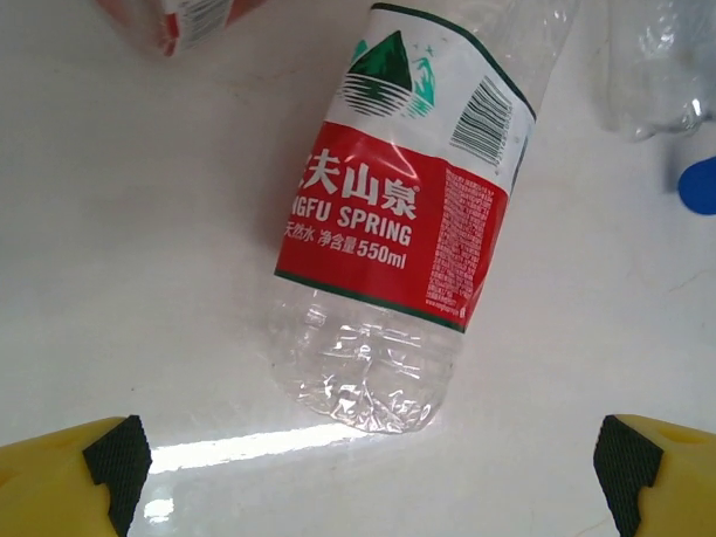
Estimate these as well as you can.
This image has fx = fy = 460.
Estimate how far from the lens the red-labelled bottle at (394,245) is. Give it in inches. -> ~5.4 in
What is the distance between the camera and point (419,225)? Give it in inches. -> ~5.6 in
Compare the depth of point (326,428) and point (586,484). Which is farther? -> point (586,484)
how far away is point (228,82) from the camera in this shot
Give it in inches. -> ~6.2 in
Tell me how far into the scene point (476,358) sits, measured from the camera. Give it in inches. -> ~8.5 in
